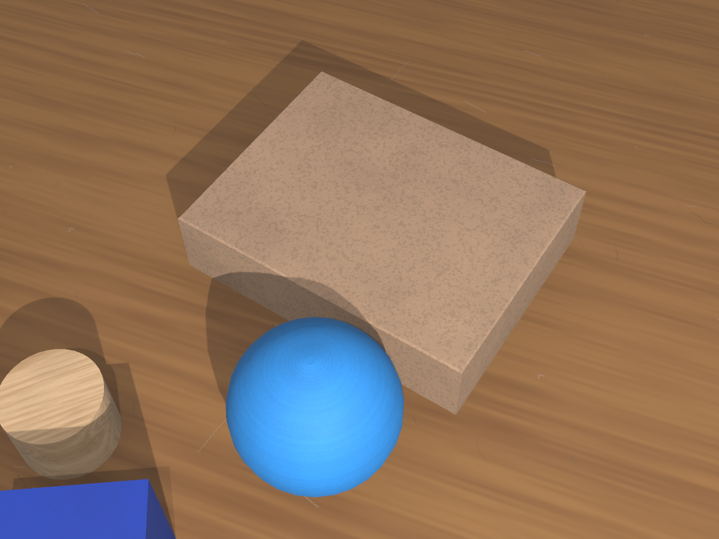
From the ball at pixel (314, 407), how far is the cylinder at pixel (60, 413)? 10.4 cm
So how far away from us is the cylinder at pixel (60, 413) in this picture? 37.1 cm
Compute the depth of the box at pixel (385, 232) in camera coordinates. 41.4 cm
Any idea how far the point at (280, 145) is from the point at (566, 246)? 13.8 cm
